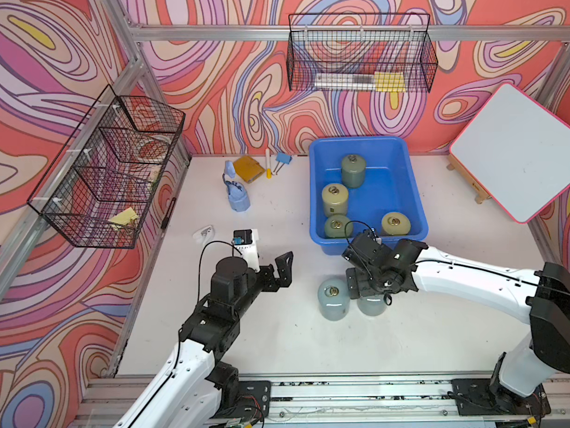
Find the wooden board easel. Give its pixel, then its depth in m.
(481, 195), 1.068 m
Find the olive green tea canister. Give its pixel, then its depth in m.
(335, 196), 1.000 m
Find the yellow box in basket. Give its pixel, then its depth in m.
(384, 81), 0.836 m
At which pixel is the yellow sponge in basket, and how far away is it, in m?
(127, 215), 0.724 m
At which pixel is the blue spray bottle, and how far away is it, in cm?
(237, 197), 102.3 cm
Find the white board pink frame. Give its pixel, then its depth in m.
(518, 164), 0.988 m
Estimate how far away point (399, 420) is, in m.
0.731
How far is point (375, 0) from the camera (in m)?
0.878
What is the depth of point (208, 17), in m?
0.900
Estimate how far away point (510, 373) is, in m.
0.607
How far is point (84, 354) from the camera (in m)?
0.765
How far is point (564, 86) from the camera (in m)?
0.992
